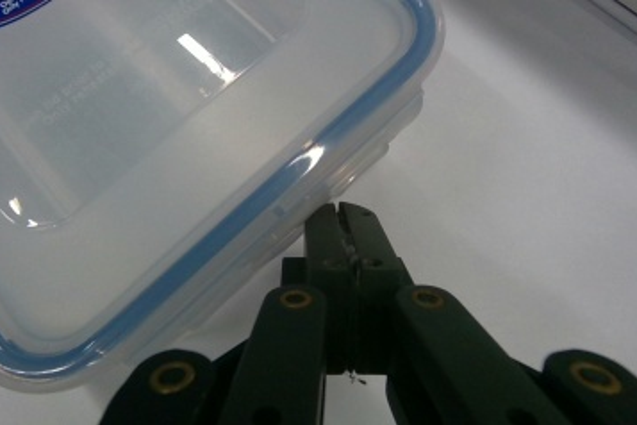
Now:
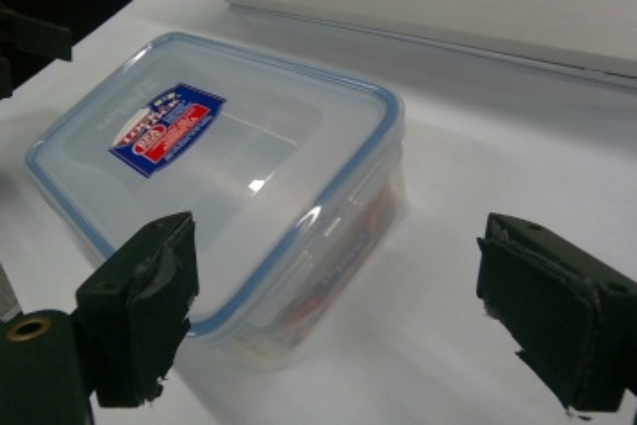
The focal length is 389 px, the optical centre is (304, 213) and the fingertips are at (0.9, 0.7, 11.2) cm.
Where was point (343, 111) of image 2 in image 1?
[348, 9]
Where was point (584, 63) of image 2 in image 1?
out of view
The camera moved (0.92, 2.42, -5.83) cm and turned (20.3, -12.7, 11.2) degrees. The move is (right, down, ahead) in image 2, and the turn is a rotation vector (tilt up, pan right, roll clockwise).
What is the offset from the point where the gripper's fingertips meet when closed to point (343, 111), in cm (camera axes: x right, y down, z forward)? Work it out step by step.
Match in image 1: (348, 9)
Lens distortion: small
With the camera's turn undone = (348, 9) rotated by (-20.3, 12.7, -11.2) degrees = (404, 146)
Shift in x = 404 - 343 = 61 px
Pixels from centre = 404 - 304 = 100 px
Depth = (focal length · move right - pixels from centre · move ahead) / shift = (389 · 0.92 - 100 · (-5.83)) / 61 = (357.88 - (-583)) / 61 = 940.88 / 61 = 15.4 cm
Right of the camera = (x - centre x) · depth / focal length = (343 - 304) · 15.4 / 389 = 1.5 cm
Down from the camera = (y - centre y) · depth / focal length = (111 - 213) · 15.4 / 389 = -4.0 cm
Offset = (right, down, depth) - fingertips = (1.5, -4.0, 15.4) - (0.9, 0.7, 11.2) = (0.6, -4.7, 4.2) cm
Between the fingers? no
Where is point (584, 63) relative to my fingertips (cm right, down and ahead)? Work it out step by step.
Match in image 1: out of view, so can't triangulate
Estimated depth ≈ 20.9 cm
Right of the camera ≈ 15.2 cm
Down from the camera ≈ -8.2 cm
Offset = (right, down, depth) - fingertips = (15.2, -8.2, 20.9) - (0.9, 0.7, 11.2) = (14.3, -8.9, 9.7) cm
Between the fingers? no
